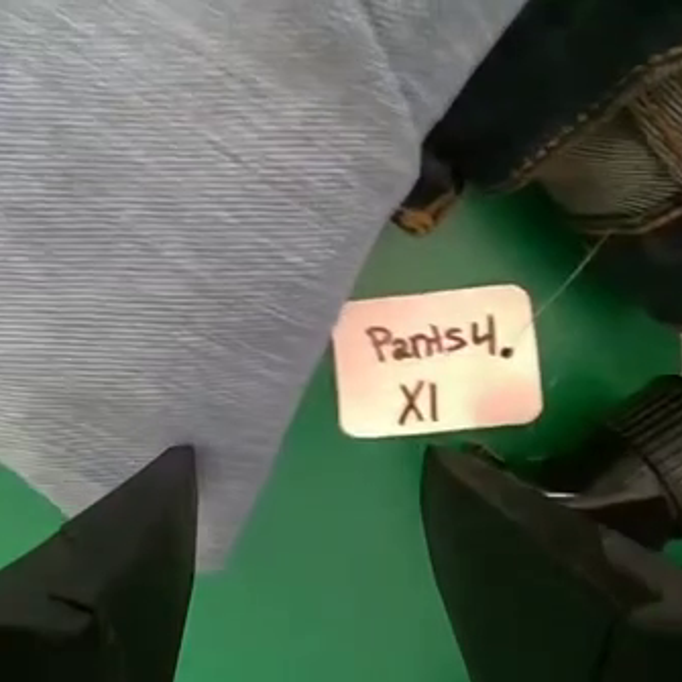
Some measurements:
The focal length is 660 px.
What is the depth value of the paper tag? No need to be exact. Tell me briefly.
16cm.
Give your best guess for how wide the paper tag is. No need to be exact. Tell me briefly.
4cm or so.
